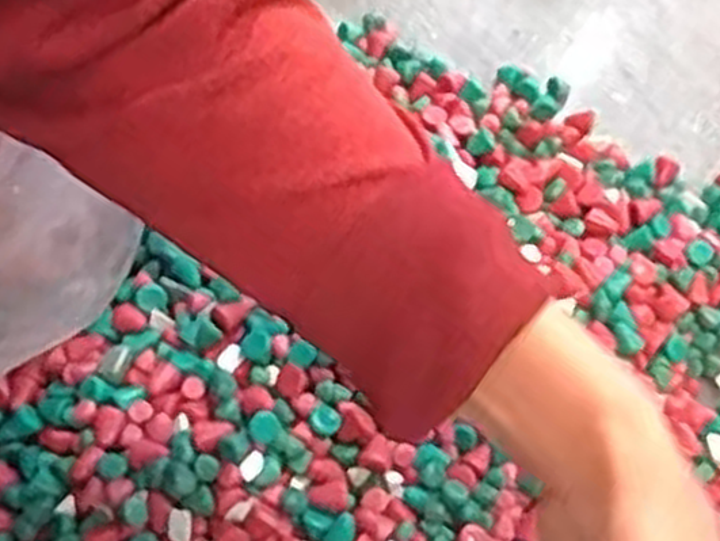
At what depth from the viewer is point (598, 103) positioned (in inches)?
23.31

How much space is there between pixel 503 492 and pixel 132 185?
217 millimetres

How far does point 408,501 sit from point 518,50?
28.9 cm

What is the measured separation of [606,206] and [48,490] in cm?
30.8

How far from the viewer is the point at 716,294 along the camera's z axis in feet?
1.753

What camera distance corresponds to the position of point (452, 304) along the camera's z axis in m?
0.303

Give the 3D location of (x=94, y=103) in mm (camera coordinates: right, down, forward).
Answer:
(-77, -48, 315)

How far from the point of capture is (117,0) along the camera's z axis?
298mm

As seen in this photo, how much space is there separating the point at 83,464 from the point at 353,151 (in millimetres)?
210

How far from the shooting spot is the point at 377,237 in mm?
307

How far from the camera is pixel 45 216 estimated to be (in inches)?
20.11

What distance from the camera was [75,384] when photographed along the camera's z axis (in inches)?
18.47

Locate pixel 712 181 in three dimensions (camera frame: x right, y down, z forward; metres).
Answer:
(0.192, -0.048, 0.571)

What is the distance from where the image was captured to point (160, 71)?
30.5 cm

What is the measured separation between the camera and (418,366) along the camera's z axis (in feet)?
1.016

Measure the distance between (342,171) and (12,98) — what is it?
10.1 cm

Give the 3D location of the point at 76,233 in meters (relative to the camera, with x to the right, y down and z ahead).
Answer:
(-0.135, -0.017, 0.512)
